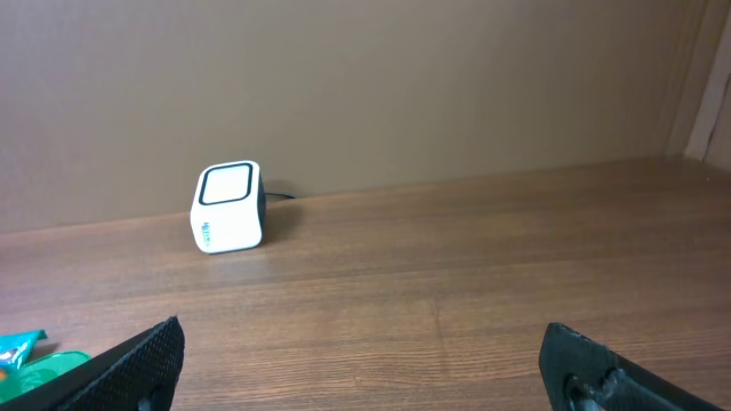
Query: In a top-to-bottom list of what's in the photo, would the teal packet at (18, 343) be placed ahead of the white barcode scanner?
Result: no
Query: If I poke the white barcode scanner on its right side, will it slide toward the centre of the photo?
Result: no
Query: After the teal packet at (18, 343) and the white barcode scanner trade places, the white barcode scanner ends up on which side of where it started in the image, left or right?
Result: left
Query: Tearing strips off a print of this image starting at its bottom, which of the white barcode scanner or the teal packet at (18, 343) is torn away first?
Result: the teal packet
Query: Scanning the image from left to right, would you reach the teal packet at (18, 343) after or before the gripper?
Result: before
